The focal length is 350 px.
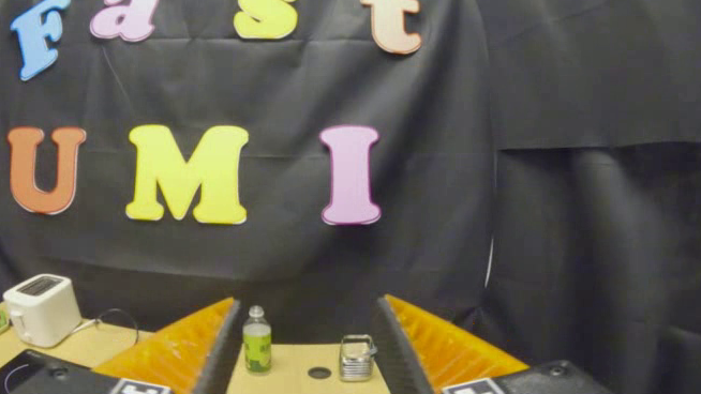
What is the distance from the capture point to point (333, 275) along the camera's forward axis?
98.0 centimetres

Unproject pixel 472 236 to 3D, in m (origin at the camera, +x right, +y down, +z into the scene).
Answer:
(0.378, 0.141, 1.016)

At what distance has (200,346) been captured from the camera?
0.100m

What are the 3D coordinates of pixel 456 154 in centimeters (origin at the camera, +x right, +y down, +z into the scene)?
(32.0, -13.8, 99.6)

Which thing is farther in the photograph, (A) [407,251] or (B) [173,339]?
(A) [407,251]

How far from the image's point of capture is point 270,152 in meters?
0.922

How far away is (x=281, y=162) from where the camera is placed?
3.042ft

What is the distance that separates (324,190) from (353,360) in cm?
51.6

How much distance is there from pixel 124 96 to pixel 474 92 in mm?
1056

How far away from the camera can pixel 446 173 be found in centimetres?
99.8

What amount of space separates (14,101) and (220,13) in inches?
30.67

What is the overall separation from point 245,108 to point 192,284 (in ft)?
1.960

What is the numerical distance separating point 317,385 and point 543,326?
1.934 feet

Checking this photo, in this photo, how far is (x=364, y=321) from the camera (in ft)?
3.329

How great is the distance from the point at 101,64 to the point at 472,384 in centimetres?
113.2

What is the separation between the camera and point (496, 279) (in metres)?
0.961

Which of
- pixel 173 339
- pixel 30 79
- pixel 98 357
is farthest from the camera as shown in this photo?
pixel 30 79

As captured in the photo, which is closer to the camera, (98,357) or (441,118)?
(98,357)

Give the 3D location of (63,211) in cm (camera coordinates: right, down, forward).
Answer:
(-84.4, 7.2, 76.3)

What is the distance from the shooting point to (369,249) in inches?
39.06

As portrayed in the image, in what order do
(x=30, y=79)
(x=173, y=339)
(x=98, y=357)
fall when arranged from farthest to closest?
(x=30, y=79) → (x=98, y=357) → (x=173, y=339)

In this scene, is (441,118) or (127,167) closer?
(127,167)

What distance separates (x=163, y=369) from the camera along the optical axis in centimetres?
7.9
